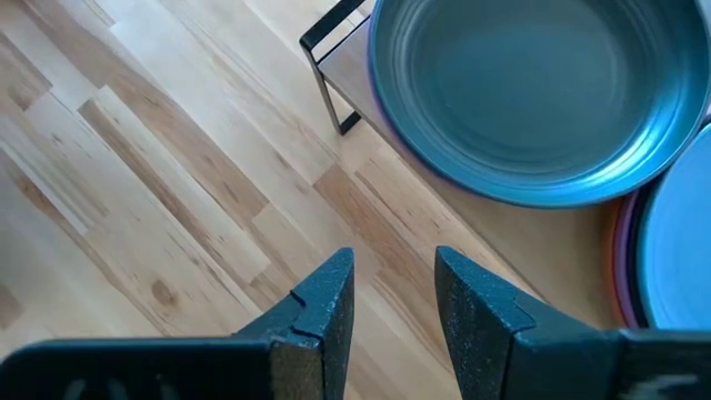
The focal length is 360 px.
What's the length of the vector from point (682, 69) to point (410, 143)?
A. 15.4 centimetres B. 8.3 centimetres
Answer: A
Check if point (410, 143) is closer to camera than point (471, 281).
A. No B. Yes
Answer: A
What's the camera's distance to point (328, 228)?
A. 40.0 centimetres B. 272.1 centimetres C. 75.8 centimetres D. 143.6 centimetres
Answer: A
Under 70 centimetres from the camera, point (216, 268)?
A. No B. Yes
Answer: B
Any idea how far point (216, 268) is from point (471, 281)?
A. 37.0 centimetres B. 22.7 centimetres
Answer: A
